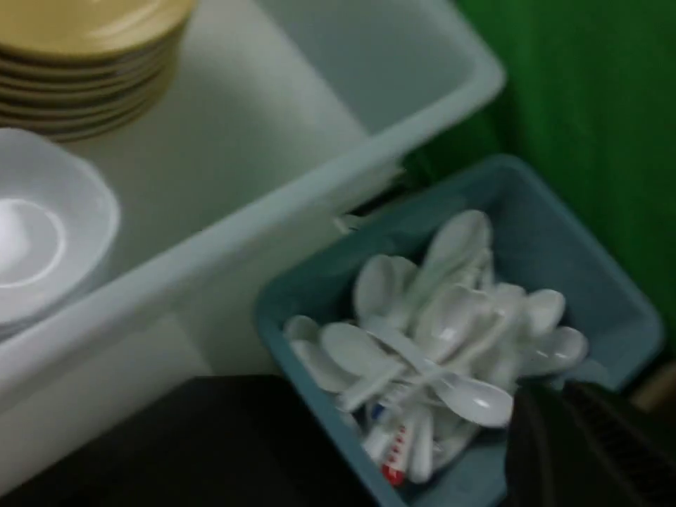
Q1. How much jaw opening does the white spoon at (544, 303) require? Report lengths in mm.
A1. 30

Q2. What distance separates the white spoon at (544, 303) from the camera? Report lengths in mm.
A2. 538

